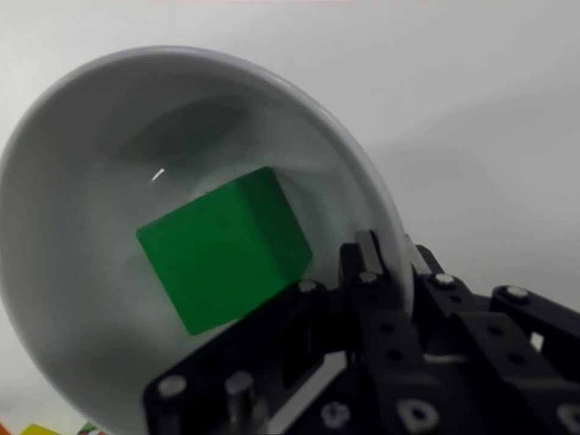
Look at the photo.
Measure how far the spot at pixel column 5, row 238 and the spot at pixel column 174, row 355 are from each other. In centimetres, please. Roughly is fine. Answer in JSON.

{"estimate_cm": 10}

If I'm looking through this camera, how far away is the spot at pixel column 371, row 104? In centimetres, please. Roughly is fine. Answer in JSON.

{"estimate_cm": 29}

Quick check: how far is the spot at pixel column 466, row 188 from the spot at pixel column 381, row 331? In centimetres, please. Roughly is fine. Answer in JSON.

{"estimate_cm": 22}

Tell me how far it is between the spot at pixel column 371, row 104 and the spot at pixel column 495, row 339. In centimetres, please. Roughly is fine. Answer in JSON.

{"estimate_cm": 22}

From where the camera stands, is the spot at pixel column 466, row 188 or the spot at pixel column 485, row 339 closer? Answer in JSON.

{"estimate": "spot at pixel column 485, row 339"}

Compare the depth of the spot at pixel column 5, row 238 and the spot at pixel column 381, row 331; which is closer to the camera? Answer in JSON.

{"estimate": "spot at pixel column 381, row 331"}

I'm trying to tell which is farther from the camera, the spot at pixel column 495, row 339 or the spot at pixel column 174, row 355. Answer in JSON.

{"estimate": "spot at pixel column 174, row 355"}

